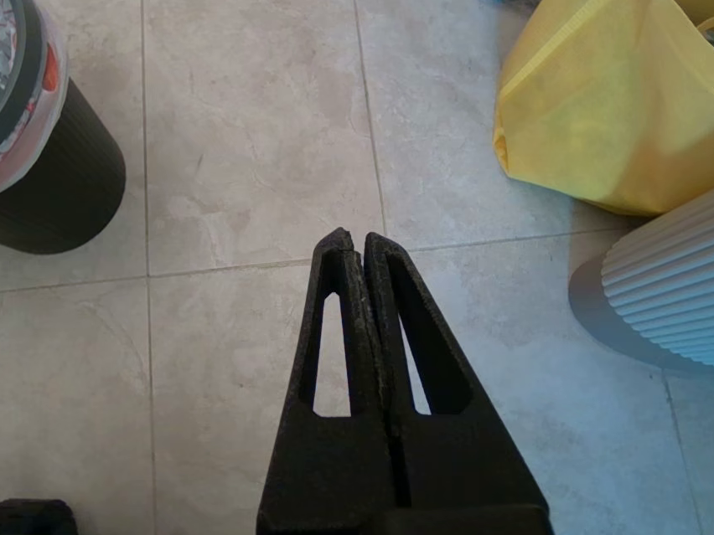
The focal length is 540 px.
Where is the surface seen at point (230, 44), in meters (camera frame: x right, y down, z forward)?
(-0.175, -0.306, 0.723)

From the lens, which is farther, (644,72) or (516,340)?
(516,340)

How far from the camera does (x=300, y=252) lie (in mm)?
677

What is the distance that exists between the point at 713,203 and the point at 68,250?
69.2cm

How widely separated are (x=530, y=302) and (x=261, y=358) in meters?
0.336

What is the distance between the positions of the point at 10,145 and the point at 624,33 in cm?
54.3

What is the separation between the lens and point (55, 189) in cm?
56.2

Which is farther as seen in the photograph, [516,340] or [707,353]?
[516,340]

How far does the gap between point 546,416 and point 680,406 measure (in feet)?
0.523

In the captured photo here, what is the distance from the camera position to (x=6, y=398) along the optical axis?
0.621 metres

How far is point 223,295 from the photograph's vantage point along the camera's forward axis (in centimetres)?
66.1

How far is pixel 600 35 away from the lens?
0.518 metres

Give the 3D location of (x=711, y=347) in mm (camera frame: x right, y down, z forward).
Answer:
(316, 72, 499)

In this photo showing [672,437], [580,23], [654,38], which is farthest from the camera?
[672,437]

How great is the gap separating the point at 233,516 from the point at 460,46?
0.661 meters

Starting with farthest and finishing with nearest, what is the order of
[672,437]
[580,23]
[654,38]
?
[672,437]
[580,23]
[654,38]

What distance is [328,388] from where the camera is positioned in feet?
2.098

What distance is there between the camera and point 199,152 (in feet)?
2.280

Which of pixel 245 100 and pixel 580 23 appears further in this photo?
pixel 245 100

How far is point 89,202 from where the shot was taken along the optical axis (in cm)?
62.2

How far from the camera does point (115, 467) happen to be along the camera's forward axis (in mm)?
608

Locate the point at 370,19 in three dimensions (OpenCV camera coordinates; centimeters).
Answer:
(1.6, -34.1, 73.7)

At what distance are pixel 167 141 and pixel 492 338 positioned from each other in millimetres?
488
